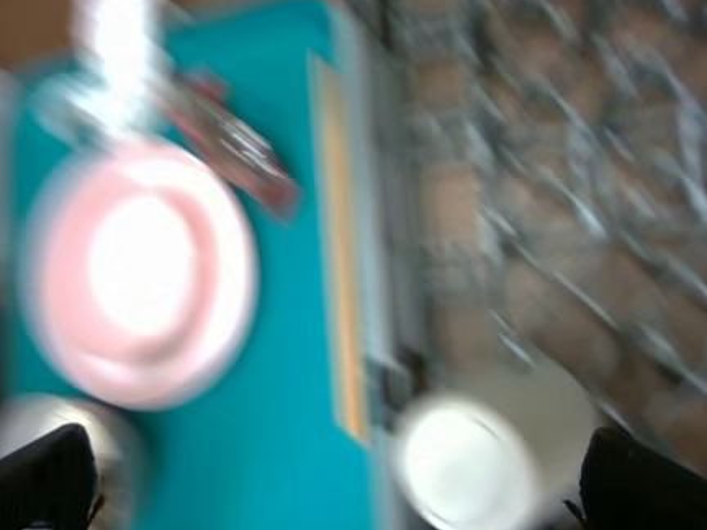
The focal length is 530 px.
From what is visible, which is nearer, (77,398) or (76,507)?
(76,507)

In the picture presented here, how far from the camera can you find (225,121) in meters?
0.337

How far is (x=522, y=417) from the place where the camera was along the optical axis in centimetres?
21.1

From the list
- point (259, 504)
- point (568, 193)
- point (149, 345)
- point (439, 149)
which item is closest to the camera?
point (568, 193)

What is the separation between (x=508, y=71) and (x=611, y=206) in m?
0.098

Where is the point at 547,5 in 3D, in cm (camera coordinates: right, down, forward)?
(11.2, -14.9, 30.7)

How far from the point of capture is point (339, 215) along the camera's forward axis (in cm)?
33.8

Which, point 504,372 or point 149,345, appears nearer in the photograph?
point 504,372

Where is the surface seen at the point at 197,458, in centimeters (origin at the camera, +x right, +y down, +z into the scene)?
(-10.9, 13.5, 36.5)

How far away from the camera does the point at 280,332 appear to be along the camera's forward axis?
0.352 metres

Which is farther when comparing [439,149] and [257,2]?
[257,2]

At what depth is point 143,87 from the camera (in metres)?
0.380

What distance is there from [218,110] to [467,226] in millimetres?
177

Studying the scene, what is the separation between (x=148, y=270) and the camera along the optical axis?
386mm

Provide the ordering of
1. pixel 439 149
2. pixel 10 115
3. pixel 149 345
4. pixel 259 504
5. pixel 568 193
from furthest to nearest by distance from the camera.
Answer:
pixel 10 115, pixel 149 345, pixel 259 504, pixel 439 149, pixel 568 193

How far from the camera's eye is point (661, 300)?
281 millimetres

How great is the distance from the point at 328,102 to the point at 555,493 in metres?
0.259

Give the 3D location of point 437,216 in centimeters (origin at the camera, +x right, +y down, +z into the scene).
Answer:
(5.1, -2.9, 32.4)

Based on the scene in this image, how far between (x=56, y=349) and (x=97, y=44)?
0.740 ft

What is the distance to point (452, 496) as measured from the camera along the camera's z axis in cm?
20.8

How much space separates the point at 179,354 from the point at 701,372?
1.020 ft

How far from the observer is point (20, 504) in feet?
0.239

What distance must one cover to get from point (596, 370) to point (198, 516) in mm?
274
